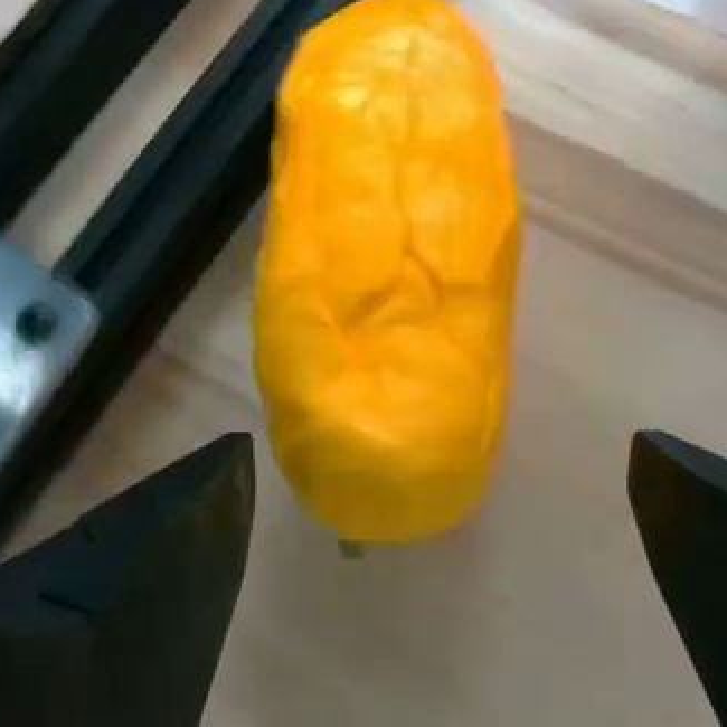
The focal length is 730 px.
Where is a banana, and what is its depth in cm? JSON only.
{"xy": [392, 269], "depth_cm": 11.6}
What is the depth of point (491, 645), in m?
0.145
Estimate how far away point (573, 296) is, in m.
0.164
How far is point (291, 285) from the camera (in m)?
0.117
